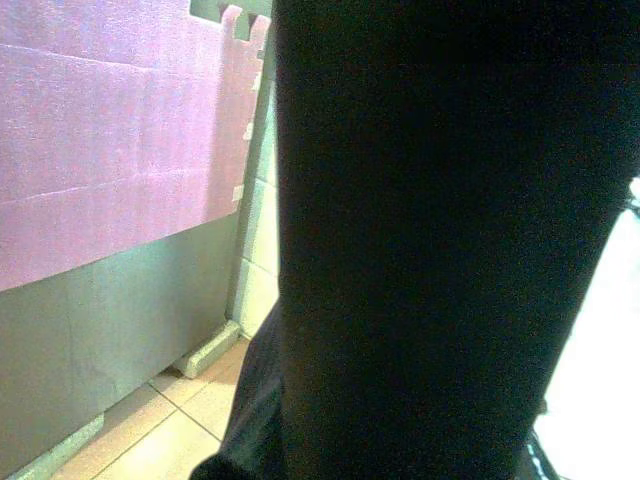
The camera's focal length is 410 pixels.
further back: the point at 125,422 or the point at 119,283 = point at 125,422
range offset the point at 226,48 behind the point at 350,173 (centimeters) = 63
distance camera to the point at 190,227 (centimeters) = 80
